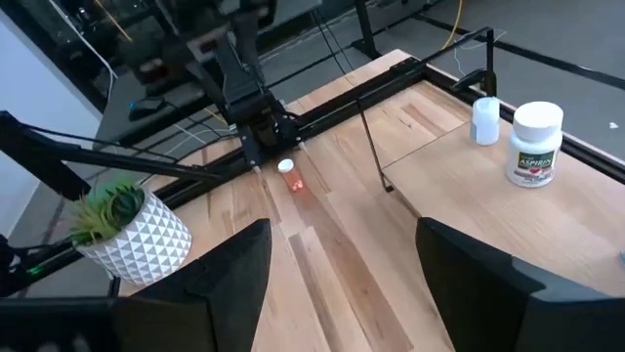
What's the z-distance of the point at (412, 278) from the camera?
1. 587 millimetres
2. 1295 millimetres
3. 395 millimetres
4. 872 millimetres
3.
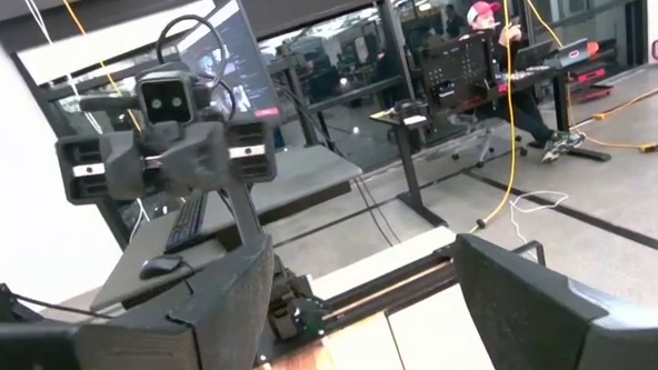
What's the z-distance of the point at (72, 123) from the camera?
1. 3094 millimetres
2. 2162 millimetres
1.
